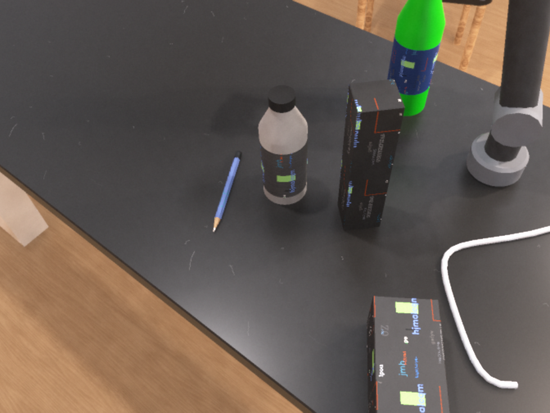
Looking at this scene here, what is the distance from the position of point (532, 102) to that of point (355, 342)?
33.1 cm

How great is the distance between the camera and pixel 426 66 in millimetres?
710

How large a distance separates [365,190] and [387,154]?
60 mm

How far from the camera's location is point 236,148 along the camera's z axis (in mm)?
754

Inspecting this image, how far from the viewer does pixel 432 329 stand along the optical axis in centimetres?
51.6

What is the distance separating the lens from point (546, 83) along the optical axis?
2.109 m

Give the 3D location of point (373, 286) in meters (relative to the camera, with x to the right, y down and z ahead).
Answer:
(0.114, 0.092, 0.619)

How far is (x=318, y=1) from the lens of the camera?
2.500m

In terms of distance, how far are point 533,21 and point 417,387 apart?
36.6 centimetres

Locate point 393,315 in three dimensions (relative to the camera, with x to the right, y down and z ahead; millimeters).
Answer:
(116, 106, 526)

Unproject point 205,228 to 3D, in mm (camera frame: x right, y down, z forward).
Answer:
(-88, 27, 676)

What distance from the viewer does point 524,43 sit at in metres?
0.543

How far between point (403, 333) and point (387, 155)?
0.181 m

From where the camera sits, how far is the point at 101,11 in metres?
0.965

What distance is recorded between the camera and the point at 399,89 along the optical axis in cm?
74.6

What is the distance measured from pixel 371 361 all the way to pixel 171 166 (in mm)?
381

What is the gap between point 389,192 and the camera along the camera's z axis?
0.698 metres
